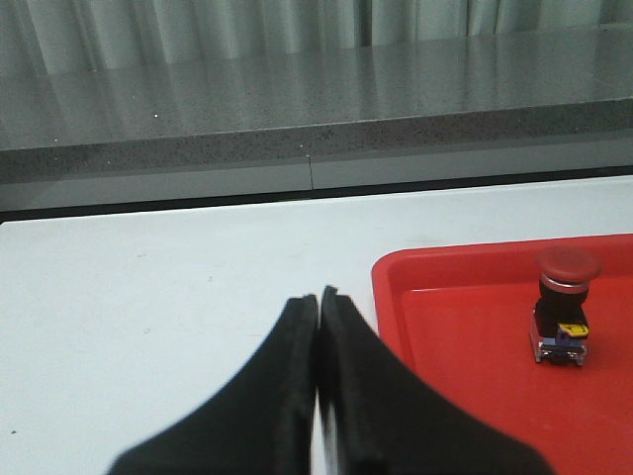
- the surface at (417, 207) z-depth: 57.6 centimetres
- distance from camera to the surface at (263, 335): 39.5 centimetres
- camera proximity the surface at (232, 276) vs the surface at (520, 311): the surface at (520, 311)
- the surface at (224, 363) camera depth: 37.1 centimetres
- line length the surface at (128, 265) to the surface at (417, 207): 33.2 centimetres
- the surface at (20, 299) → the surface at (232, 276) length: 20.8 centimetres
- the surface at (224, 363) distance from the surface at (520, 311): 23.6 centimetres
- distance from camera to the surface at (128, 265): 51.6 centimetres
